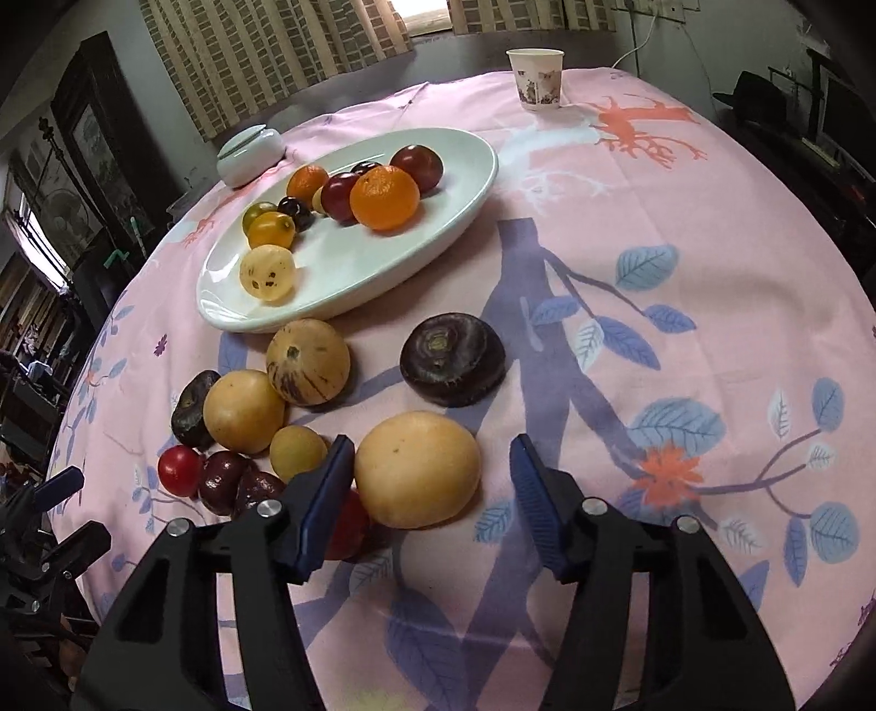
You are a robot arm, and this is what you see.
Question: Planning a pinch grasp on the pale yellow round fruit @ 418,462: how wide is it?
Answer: 4.4cm.

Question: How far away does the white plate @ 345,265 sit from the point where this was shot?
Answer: 21.5cm.

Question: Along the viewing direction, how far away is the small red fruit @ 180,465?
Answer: 13.6cm.

